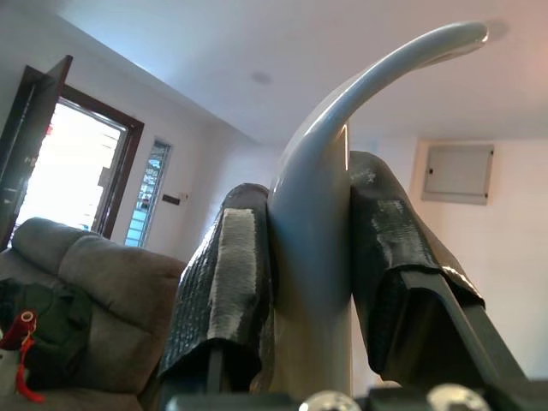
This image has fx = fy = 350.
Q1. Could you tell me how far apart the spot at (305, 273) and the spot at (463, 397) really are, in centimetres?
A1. 5.0 centimetres.

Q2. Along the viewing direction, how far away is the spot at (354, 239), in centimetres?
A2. 7.5 centimetres.

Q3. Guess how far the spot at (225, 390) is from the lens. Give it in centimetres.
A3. 8.5 centimetres.

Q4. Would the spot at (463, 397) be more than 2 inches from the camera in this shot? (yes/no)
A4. Yes.

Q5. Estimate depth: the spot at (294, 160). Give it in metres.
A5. 0.073 metres.

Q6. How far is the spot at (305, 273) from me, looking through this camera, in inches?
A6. 3.0 inches.

